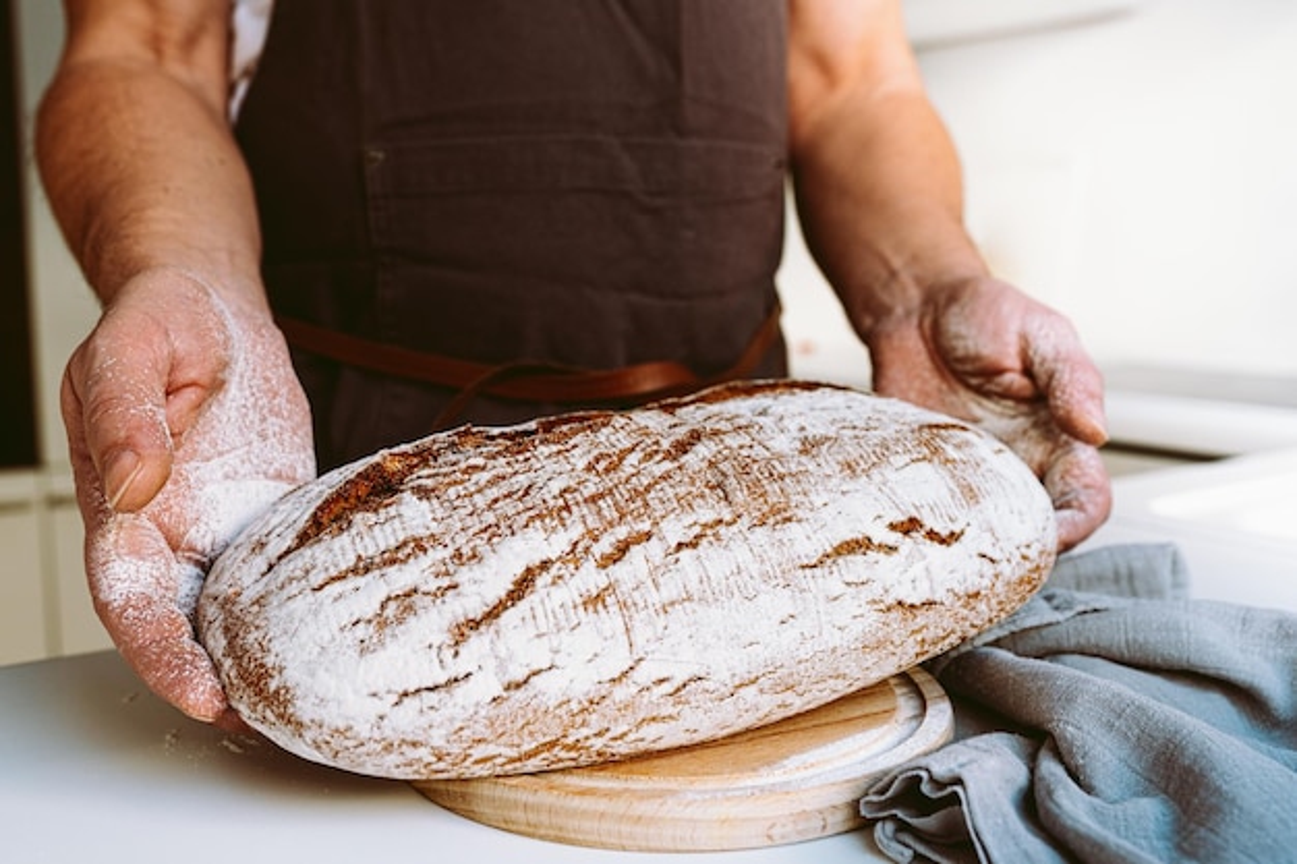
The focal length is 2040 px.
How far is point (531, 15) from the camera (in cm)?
113.0
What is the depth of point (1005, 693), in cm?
87.7
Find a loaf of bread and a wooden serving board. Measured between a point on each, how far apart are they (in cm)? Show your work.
Loaf of bread: pixel (620, 581), depth ≈ 81.1 cm
Wooden serving board: pixel (722, 782), depth ≈ 81.3 cm
Difference across the image ≈ 9.0 cm
Depth difference = 81.3 - 81.1 = 0.2 cm
Straight-line distance = √(difference across the image² + depth difference²) = √(9.0² + 0.2²) = 9.0 cm
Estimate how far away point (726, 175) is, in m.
1.196
